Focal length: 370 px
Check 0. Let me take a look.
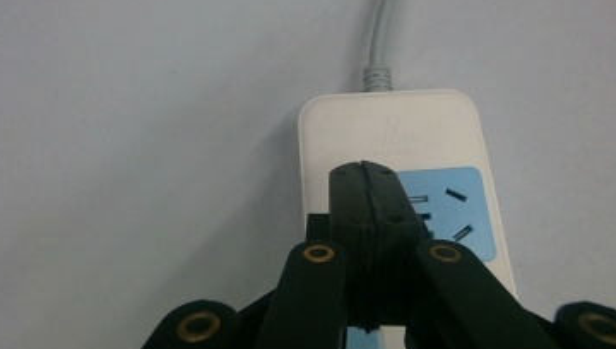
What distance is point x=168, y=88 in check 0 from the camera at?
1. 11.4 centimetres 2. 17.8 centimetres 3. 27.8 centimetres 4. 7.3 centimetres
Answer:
2. 17.8 centimetres
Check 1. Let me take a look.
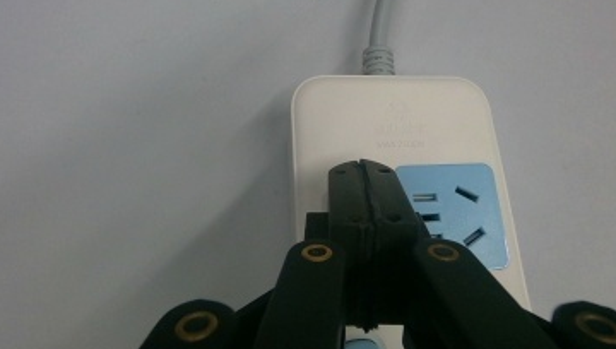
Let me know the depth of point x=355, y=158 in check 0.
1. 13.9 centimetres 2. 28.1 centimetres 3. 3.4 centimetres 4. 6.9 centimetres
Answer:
1. 13.9 centimetres
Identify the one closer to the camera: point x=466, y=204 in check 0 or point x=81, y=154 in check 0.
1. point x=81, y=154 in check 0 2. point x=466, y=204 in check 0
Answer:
2. point x=466, y=204 in check 0
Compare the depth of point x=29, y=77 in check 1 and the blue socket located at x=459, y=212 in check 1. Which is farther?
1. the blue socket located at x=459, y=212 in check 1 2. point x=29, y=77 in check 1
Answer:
2. point x=29, y=77 in check 1
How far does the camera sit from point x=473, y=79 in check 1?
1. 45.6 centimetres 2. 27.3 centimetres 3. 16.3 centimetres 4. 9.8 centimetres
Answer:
3. 16.3 centimetres
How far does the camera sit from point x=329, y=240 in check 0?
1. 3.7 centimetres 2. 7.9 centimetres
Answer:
2. 7.9 centimetres
